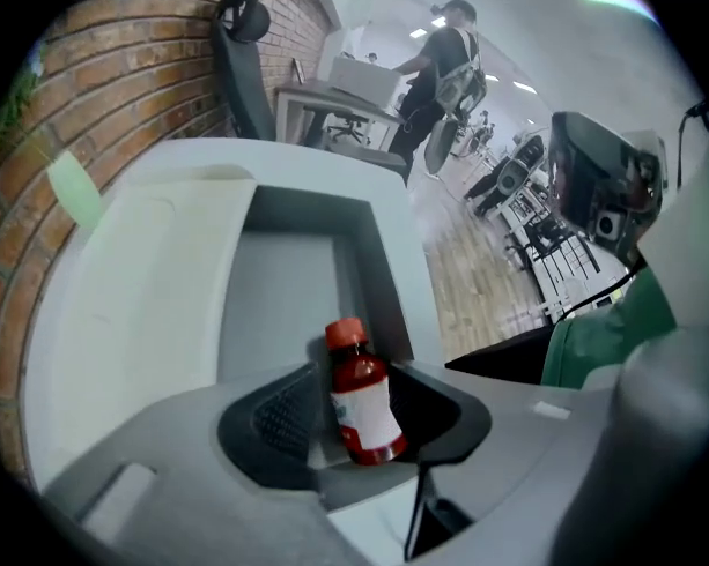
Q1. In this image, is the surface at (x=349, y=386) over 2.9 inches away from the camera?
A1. yes

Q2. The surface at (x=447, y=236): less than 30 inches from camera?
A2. no

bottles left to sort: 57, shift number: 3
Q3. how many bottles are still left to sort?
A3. 57 bottles

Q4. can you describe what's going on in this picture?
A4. a gripper with black fingers is around a small red-capped bottle, over a grey recessed tray. behind it is a bright office with a brick wall, a wooden floor, desks and chairs. a person in dark clothes and a cap is standing by a desk, and someone or something in green is off to the right.

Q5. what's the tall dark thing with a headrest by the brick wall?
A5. an office chair

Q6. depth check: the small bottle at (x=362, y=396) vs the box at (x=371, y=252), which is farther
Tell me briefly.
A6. Looks like the box.

